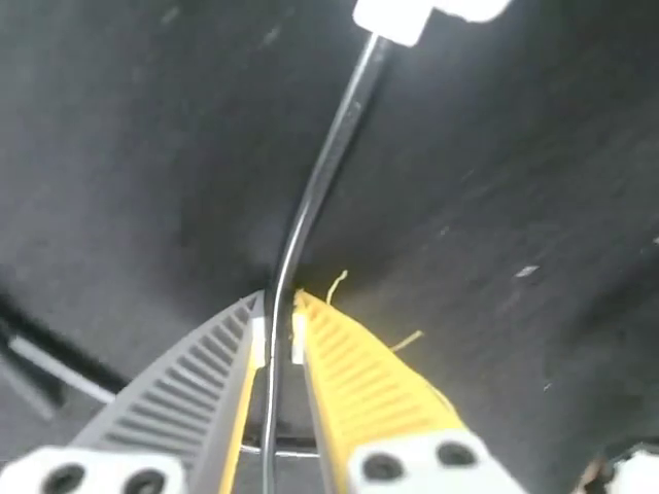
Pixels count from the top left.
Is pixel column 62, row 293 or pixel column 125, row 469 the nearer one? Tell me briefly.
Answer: Pixel column 125, row 469, by the look of it.
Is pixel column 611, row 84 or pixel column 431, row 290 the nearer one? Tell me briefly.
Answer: Pixel column 611, row 84, by the look of it.
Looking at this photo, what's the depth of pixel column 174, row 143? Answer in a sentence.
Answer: It's 10.2 centimeters away.
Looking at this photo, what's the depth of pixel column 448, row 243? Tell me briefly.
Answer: Estimated at 12.0 centimeters.
